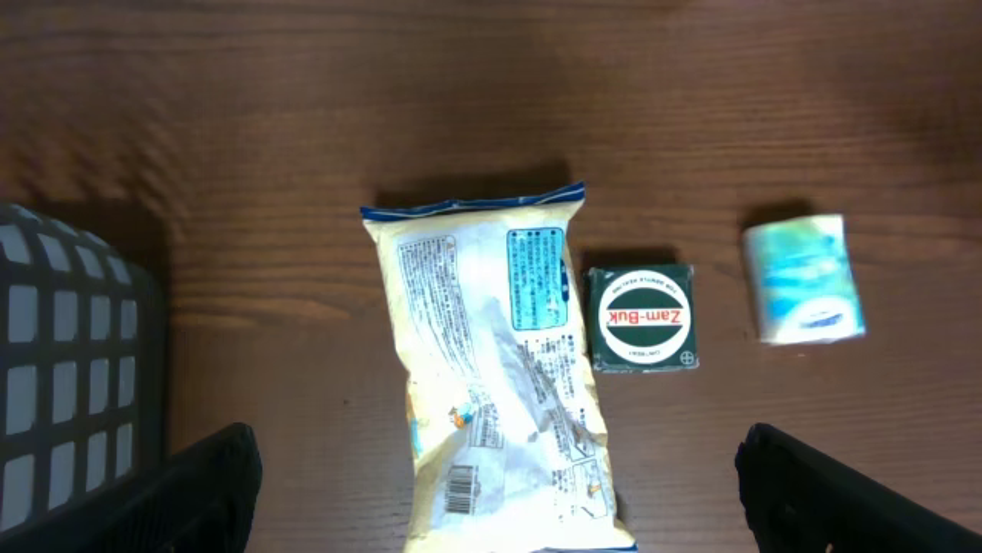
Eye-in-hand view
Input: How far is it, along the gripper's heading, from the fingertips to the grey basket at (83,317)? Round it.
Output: 13 cm
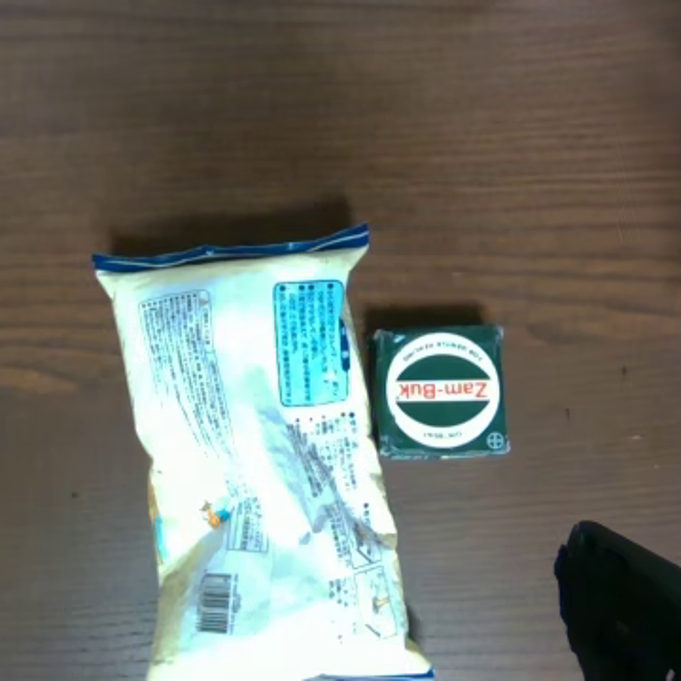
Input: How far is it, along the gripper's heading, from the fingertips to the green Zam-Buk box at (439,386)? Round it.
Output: 19 cm
